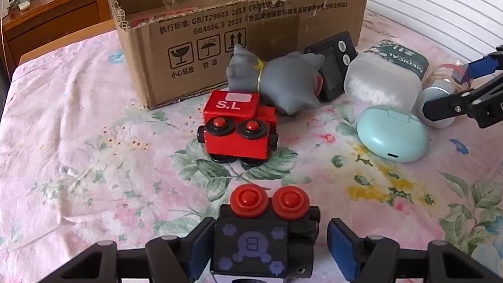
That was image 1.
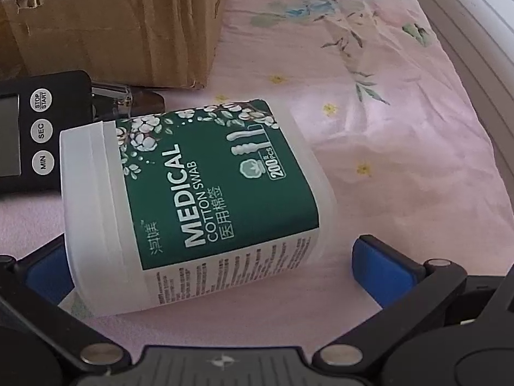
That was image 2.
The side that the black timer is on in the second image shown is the left.
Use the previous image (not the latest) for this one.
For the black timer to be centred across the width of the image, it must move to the left.
